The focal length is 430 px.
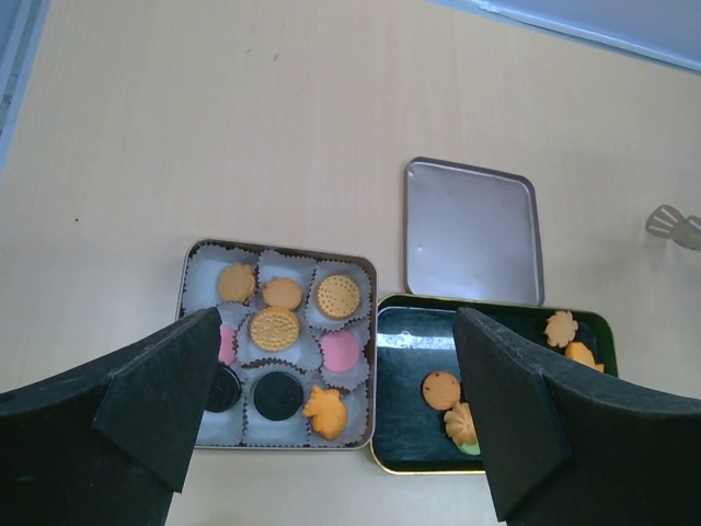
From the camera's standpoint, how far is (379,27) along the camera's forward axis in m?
0.578

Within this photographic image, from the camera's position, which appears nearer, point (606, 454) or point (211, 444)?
point (606, 454)

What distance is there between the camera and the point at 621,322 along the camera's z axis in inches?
21.80

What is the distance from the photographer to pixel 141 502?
0.314ft

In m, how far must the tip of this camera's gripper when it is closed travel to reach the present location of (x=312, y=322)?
0.288

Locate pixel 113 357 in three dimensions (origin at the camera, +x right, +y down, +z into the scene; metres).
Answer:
(-0.056, 0.021, 0.099)

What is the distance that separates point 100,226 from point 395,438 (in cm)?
36.3

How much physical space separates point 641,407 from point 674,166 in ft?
2.548

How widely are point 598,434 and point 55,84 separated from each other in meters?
0.558

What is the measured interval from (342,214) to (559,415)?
1.397ft

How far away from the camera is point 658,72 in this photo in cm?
71.6

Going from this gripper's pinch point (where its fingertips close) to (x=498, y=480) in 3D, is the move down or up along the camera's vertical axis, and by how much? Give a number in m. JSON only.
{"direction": "down", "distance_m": 0.038}

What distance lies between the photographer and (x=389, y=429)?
437 millimetres

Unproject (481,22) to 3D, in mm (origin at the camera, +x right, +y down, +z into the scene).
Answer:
(191, -369, 635)

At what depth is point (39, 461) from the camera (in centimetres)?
6.5

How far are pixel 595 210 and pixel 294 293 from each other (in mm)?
442

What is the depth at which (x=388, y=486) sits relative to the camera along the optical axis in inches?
16.80

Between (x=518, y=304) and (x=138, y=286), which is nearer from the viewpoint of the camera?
(x=138, y=286)

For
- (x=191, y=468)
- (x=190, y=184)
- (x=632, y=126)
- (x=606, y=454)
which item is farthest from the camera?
(x=632, y=126)

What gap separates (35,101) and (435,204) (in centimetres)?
44.4

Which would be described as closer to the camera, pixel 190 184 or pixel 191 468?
pixel 191 468

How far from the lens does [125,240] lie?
1.380 feet

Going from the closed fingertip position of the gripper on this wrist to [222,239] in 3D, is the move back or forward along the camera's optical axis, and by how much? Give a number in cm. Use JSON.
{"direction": "forward", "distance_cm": 25.3}

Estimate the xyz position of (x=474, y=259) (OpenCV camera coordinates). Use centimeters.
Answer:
(14.7, -1.2, 51.9)

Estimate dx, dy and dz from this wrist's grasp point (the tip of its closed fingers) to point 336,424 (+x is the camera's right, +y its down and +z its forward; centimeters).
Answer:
(-1.0, 12.9, 25.2)

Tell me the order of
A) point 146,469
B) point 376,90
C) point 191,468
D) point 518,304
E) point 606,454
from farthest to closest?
point 376,90, point 518,304, point 191,468, point 146,469, point 606,454

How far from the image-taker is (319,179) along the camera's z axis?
19.45 inches
